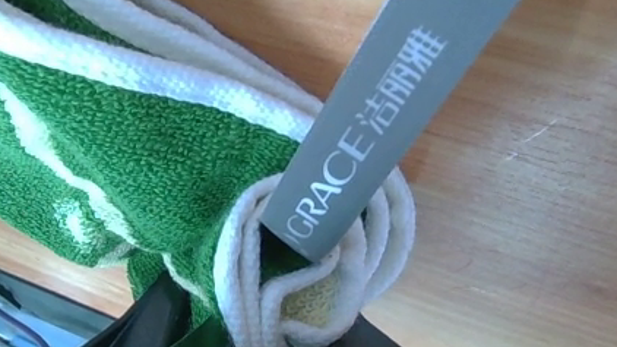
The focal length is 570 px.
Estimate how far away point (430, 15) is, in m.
0.072
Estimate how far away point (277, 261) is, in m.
0.103
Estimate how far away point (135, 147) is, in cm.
10.4
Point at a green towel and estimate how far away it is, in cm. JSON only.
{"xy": [12, 66], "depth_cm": 9.3}
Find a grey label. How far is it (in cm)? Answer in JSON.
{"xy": [448, 5], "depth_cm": 7.1}
